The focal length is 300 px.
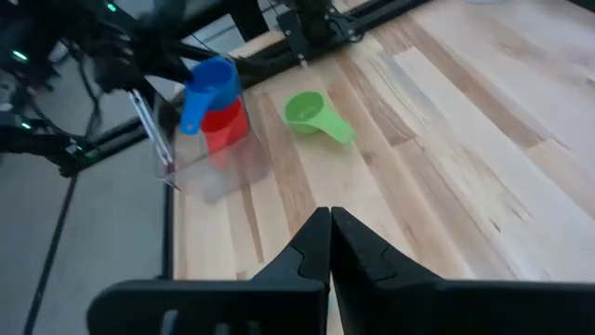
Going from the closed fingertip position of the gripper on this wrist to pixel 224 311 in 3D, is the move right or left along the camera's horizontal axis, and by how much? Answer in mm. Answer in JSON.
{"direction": "left", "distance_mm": 19}

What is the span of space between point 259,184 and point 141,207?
5.288ft

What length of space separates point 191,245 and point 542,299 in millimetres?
480

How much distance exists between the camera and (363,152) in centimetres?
44.7

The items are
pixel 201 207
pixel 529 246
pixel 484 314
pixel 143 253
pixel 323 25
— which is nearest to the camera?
pixel 484 314

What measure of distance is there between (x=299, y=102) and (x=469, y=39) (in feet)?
1.004

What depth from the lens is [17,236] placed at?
2.092 meters

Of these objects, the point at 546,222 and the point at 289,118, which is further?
the point at 289,118

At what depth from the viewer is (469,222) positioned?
34.1cm

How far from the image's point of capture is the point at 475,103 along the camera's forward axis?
16.83 inches

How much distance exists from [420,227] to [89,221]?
7.117 feet

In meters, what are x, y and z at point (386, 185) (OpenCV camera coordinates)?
(0.114, 0.022, 0.403)

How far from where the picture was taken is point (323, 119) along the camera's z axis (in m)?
0.456

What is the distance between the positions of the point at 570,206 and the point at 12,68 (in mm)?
646

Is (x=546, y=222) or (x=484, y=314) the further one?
(x=546, y=222)

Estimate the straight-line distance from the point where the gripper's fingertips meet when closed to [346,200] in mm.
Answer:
308

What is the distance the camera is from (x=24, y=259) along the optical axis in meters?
1.919

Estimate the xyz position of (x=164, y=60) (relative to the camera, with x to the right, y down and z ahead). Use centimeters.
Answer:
(-19.8, -15.6, 42.7)

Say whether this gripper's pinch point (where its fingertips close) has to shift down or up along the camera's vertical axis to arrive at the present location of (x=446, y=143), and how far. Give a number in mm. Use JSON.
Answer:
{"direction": "up", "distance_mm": 54}

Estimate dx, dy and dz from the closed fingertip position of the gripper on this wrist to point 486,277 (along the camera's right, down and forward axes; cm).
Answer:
(18.0, 9.3, 19.7)

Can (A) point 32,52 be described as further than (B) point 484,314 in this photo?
Yes

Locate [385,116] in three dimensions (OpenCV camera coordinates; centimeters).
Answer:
(13.1, -8.3, 47.1)

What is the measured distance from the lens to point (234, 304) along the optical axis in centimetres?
3.3

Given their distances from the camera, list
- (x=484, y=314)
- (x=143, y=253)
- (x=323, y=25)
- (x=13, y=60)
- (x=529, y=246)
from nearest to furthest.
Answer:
(x=484, y=314), (x=529, y=246), (x=13, y=60), (x=323, y=25), (x=143, y=253)

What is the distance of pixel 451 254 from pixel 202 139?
47.8 cm

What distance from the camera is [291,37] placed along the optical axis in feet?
2.119

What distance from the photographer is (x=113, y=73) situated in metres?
0.369
